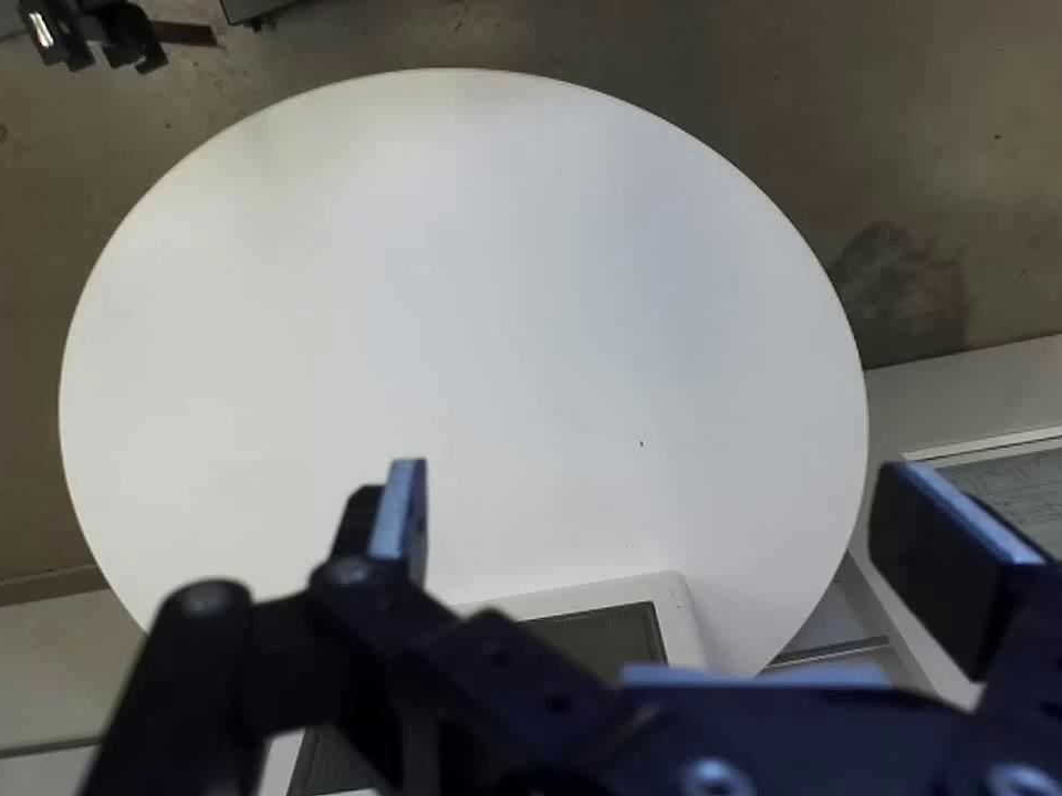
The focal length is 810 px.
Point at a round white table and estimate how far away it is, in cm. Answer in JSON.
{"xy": [447, 310], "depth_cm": 85.1}
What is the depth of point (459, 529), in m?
0.96
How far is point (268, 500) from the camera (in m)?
0.96
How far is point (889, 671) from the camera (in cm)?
113.5
